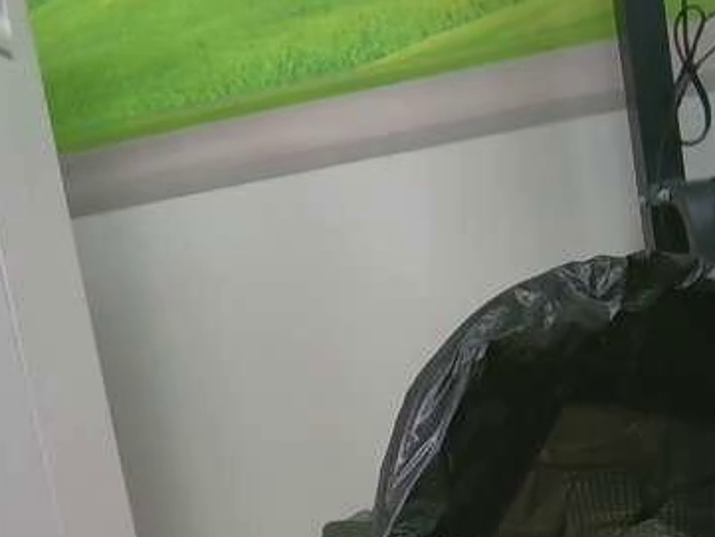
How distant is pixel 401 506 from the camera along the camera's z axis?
0.173 m

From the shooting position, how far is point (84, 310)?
777 mm

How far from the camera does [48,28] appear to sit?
1.042m

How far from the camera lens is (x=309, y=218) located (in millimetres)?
1019

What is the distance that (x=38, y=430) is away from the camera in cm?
63.8

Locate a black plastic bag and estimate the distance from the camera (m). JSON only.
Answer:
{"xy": [696, 444], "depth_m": 0.273}

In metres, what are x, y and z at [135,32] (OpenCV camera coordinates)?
(-0.287, -0.301, 1.033)

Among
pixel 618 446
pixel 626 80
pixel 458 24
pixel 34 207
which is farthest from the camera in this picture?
pixel 458 24

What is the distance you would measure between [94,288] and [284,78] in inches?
14.75

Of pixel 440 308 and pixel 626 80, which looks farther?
pixel 440 308

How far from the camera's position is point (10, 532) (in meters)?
0.566

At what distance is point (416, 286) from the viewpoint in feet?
3.307

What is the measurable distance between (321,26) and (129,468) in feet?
2.097

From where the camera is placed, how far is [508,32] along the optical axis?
98.8cm

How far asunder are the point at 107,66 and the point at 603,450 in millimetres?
931

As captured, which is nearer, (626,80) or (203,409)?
(626,80)

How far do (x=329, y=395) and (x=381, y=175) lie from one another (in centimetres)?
29.3

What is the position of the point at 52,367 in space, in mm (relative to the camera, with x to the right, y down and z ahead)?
(-274, 89, 687)
